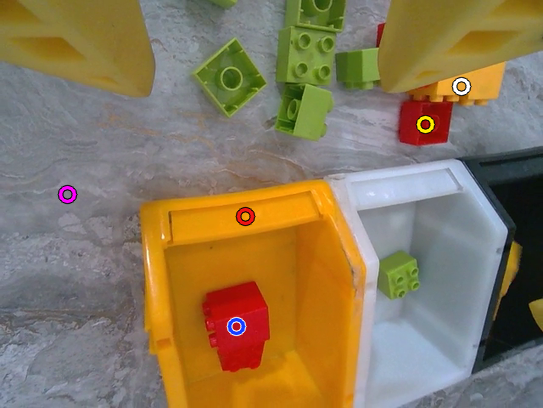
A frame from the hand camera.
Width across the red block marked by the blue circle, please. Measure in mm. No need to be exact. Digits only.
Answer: 44
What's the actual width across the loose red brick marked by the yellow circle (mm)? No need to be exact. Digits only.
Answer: 38
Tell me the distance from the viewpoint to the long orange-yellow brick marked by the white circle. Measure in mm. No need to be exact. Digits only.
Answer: 238
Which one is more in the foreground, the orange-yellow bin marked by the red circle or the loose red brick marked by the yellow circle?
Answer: orange-yellow bin
